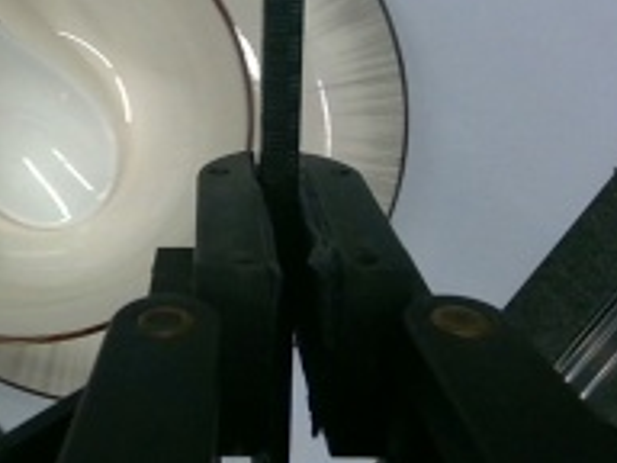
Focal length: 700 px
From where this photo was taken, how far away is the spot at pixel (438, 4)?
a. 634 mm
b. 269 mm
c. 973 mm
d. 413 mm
b. 269 mm
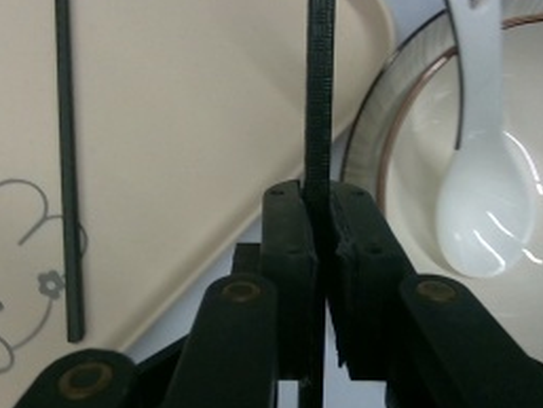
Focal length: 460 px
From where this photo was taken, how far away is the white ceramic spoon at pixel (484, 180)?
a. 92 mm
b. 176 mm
b. 176 mm
